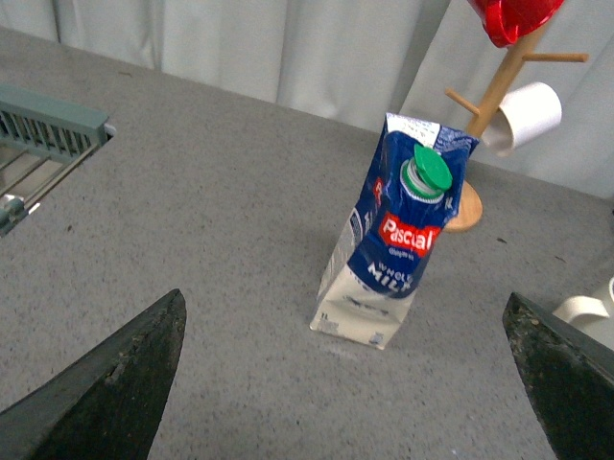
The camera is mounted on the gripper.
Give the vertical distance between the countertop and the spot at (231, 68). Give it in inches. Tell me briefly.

It's 1.5 in up.

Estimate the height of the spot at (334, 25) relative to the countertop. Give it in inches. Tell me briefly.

Its height is 5.6 in.

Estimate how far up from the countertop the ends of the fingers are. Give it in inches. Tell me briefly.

The drop is 9.2 in.

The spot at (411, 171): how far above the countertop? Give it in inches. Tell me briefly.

It's 7.5 in up.

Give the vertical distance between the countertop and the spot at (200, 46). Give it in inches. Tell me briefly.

It's 2.3 in up.

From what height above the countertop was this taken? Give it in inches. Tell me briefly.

The camera is at 12.6 in.

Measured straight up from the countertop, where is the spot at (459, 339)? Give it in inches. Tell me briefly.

It's 0.0 in up.

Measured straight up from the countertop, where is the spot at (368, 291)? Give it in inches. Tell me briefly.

Its height is 4.1 in.

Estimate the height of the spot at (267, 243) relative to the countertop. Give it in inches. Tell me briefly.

It's 0.0 in up.

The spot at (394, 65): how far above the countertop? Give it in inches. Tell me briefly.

It's 4.5 in up.

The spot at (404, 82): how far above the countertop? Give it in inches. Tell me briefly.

Its height is 3.6 in.

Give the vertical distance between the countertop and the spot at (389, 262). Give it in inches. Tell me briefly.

Its height is 5.5 in.

